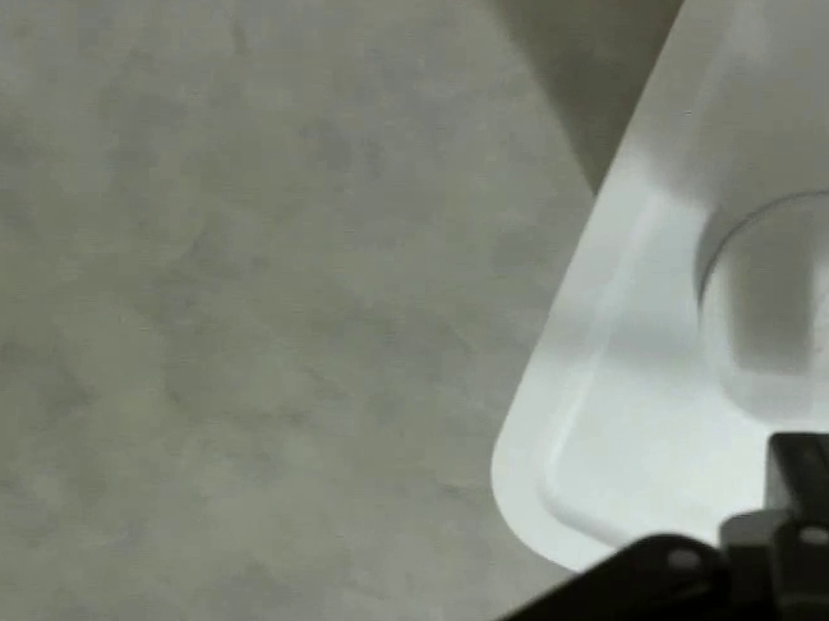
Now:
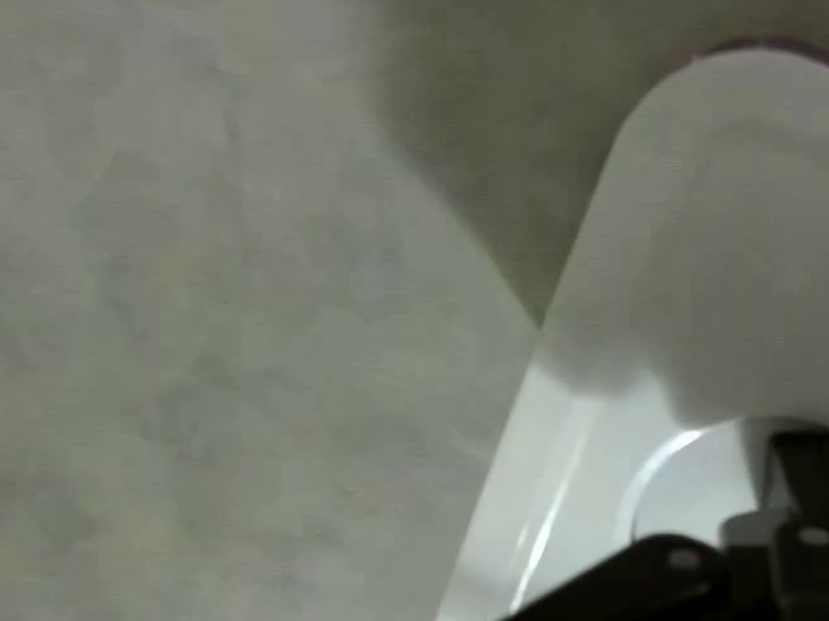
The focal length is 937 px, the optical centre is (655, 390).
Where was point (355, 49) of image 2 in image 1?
out of view
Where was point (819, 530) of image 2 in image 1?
on the gripper
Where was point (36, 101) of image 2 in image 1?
out of view
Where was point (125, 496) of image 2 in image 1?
[120, 367]
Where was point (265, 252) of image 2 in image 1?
[263, 149]
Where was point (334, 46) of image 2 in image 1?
out of view
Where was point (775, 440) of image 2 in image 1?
moved
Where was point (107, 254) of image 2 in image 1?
[120, 141]
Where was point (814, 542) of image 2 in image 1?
on the gripper
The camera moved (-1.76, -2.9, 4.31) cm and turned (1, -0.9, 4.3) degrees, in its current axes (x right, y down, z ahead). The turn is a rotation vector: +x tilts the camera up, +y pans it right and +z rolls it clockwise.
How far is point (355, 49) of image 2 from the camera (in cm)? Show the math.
Match in image 1: out of view, so can't triangulate
Depth ≈ 31.1 cm
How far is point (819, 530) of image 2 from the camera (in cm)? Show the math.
Match in image 1: it moves with the camera, so can't triangulate
Depth ≈ 12.8 cm
